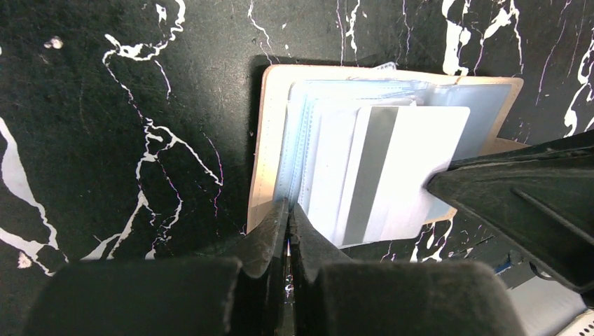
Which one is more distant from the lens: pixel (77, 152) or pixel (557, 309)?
Pixel (557, 309)
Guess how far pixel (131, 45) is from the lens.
9.7 cm
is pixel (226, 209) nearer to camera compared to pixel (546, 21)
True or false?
True
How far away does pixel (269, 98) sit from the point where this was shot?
12.2 cm
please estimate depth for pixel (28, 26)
8.5 cm
